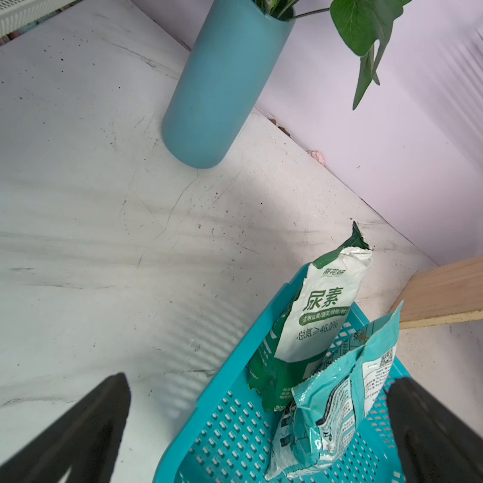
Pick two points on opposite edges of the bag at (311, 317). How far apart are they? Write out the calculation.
Physical size ≈ 20.8 cm
Opposite edges: (262, 399), (362, 236)
Size in pixels = √((362 - 262)² + (399 - 236)²) = 191 px
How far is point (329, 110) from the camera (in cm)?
49.9
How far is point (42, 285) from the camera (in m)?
0.264
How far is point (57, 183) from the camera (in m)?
0.300
